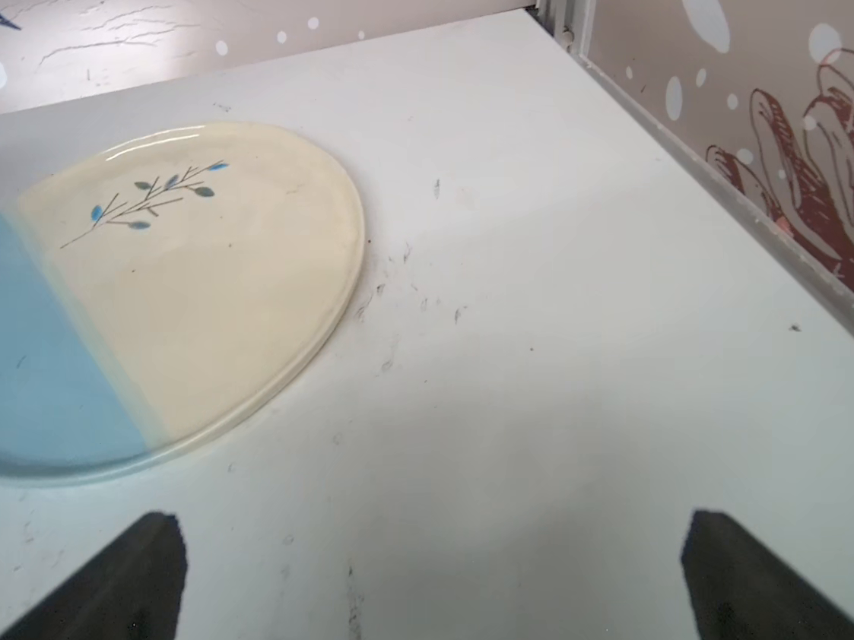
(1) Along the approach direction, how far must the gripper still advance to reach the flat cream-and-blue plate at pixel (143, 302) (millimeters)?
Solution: Approx. 140mm
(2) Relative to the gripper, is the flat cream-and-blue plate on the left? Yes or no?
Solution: Yes
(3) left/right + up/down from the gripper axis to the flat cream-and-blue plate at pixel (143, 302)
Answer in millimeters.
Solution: 136mm to the left, 39mm down
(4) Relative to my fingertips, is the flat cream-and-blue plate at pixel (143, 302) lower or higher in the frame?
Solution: Higher
